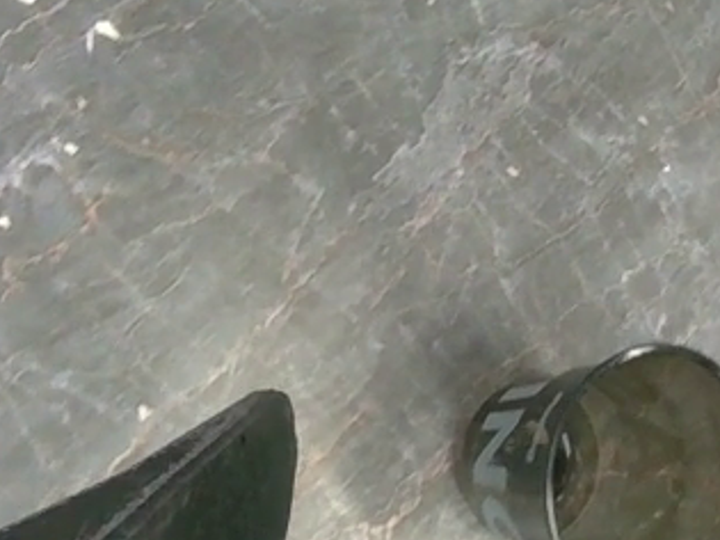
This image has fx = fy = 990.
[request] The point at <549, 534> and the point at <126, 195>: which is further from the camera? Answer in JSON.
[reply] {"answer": "point at <126, 195>"}
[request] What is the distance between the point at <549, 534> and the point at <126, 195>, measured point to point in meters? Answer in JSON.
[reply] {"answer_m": 0.178}
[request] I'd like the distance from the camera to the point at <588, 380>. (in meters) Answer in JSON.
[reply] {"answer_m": 0.298}
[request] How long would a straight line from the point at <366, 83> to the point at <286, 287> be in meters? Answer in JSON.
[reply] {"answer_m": 0.084}
